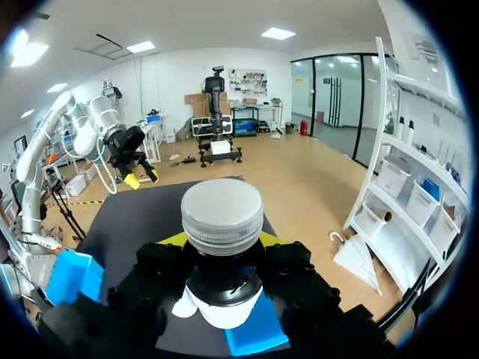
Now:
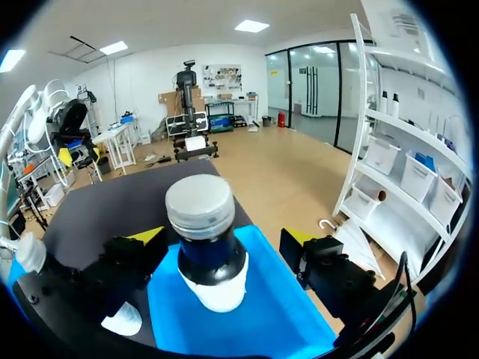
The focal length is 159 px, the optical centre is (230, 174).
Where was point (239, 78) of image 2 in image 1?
[265, 83]
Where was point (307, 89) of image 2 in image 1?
[330, 99]
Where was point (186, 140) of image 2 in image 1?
[212, 143]
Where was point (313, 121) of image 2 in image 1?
[334, 131]
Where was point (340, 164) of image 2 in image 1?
[356, 178]
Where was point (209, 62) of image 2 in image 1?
[236, 66]
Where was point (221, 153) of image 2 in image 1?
[245, 159]
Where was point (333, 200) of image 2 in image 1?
[345, 214]
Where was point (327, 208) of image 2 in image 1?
[339, 221]
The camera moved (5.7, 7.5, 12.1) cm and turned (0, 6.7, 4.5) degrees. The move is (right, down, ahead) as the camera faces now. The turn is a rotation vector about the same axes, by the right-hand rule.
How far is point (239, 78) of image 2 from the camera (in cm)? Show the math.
Match in image 1: (265, 83)
Lens distortion: too large to triangulate
Estimated depth: about 402.6 cm
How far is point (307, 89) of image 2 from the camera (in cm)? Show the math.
Match in image 1: (330, 99)
Lens distortion: too large to triangulate
Estimated depth: about 309.9 cm
